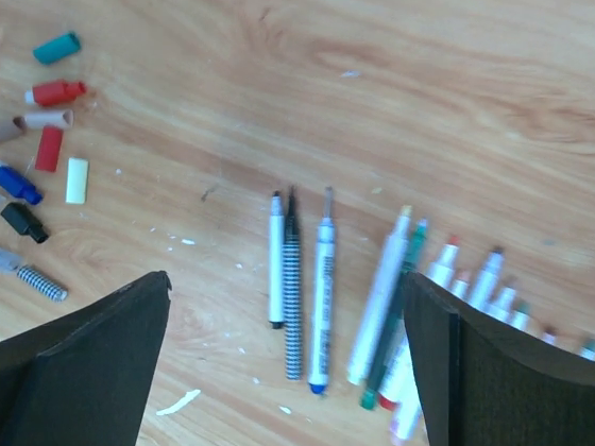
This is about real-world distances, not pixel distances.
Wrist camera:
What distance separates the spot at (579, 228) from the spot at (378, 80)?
15.1 centimeters
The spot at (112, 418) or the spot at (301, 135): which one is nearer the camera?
The spot at (112, 418)
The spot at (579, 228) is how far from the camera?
26.7 centimeters
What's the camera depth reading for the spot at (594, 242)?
26.6 centimeters
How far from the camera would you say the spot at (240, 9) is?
30.6 centimeters
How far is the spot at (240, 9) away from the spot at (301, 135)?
9.6 centimeters
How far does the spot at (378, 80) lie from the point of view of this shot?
28.9 centimeters
